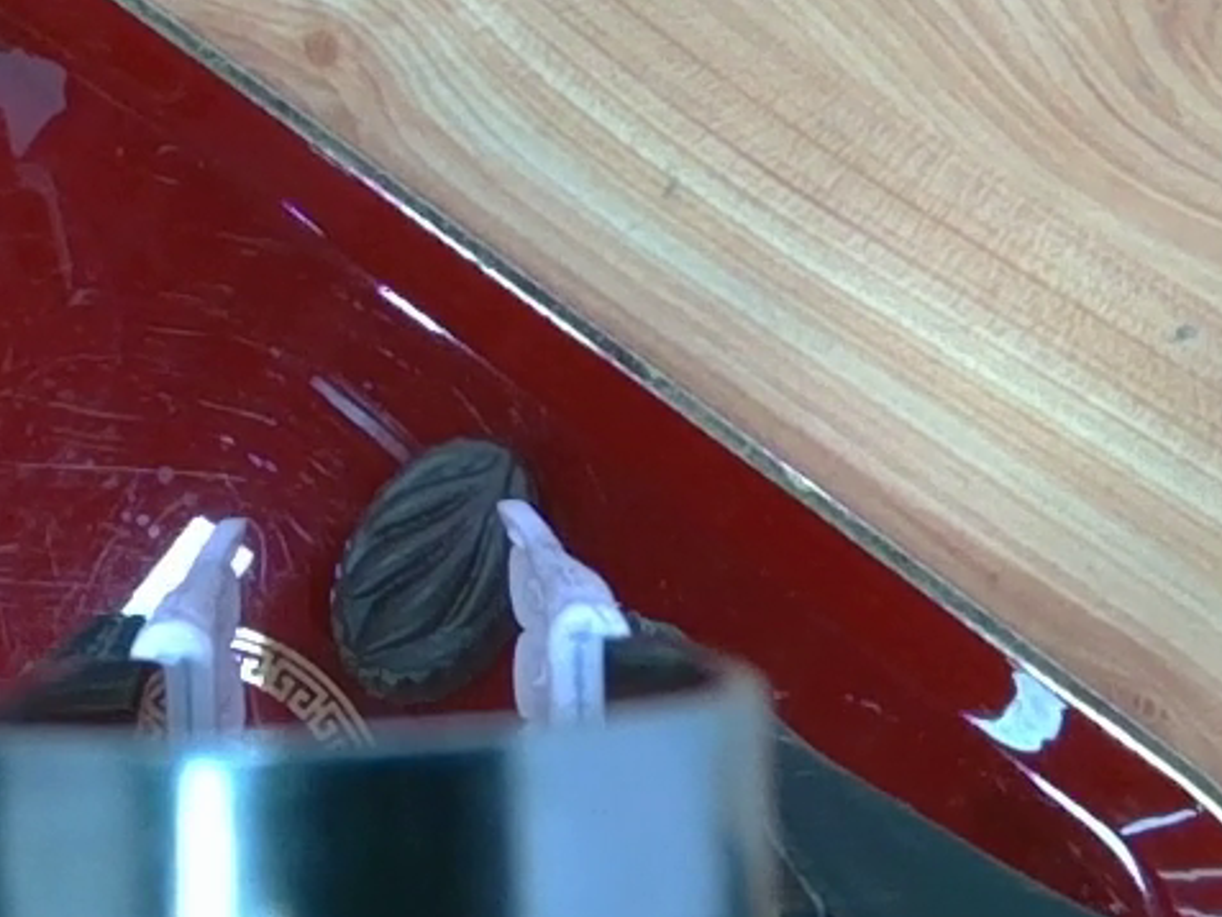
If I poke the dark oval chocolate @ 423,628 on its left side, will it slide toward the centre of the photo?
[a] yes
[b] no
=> a
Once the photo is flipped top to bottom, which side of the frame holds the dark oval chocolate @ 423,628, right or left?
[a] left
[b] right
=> a
